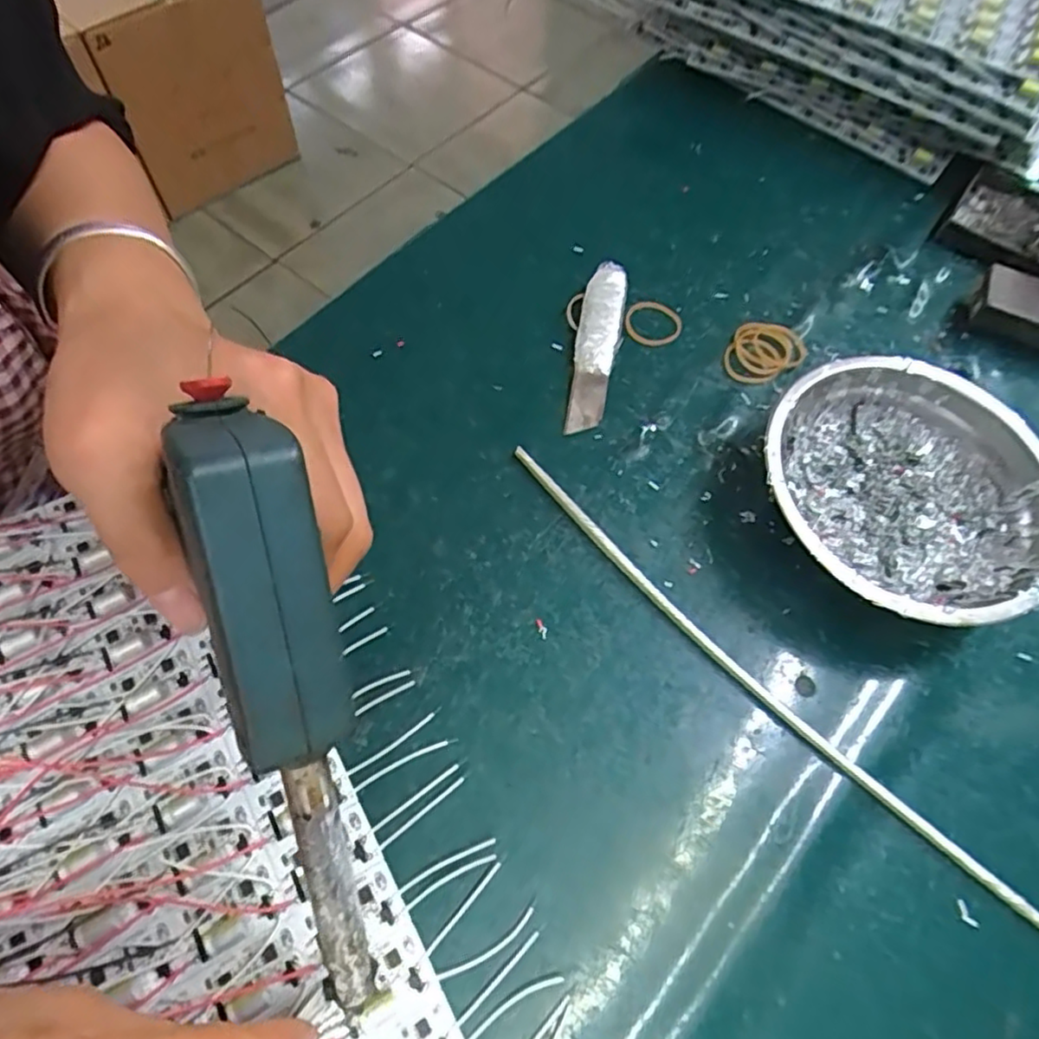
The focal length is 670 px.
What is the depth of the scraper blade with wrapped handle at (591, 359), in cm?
35.2
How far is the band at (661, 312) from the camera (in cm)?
36.8
